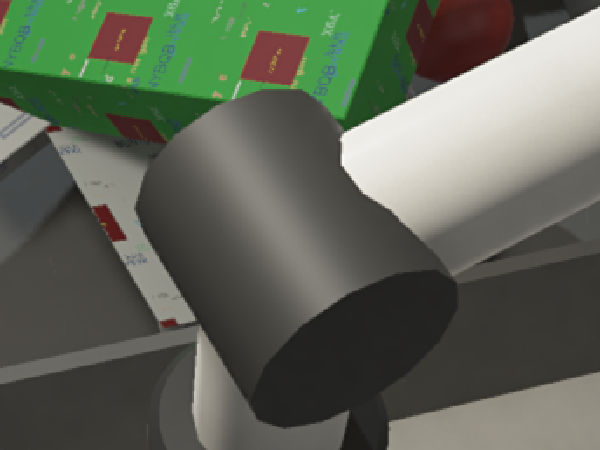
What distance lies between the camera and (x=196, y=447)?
40.4cm

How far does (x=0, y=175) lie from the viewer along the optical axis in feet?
2.47

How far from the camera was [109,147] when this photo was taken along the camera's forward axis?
754 mm

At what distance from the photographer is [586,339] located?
30.39 inches

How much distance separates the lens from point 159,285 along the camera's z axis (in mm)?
711

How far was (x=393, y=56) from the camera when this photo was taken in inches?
26.00

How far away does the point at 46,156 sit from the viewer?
0.87 meters

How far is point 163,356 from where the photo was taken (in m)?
0.66

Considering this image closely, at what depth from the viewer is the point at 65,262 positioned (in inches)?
32.29
